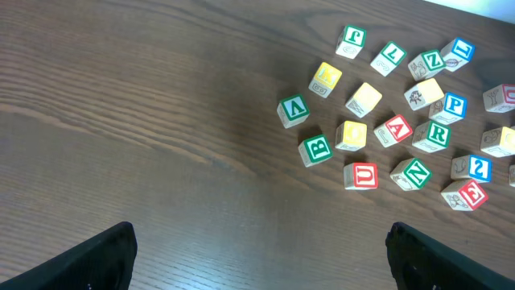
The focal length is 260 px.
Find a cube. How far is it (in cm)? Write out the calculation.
Location: (389, 59)
Opposite edges: (381, 52), (397, 66)
Size in pixels = sqrt((397 - 381)**2 + (66 - 52)**2) = 21 px
Actual size ~ 3.0 cm
Depth = focal length * actual size / size in pixels = 260 * 3.0 / 21 = 37.1 cm
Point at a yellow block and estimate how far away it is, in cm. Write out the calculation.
Location: (327, 75)
Opposite edges: (318, 69), (337, 81)
Size in pixels = sqrt((337 - 318)**2 + (81 - 69)**2) = 22 px
Actual size ~ 3.0 cm
Depth = focal length * actual size / size in pixels = 260 * 3.0 / 22 = 35.5 cm
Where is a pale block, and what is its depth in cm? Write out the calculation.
Location: (424, 93)
Opposite edges: (418, 84), (429, 104)
Size in pixels = sqrt((429 - 418)**2 + (104 - 84)**2) = 23 px
Actual size ~ 3.2 cm
Depth = focal length * actual size / size in pixels = 260 * 3.2 / 23 = 36.2 cm
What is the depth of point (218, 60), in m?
0.373
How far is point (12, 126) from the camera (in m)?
0.327
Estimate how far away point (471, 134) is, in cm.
37.8
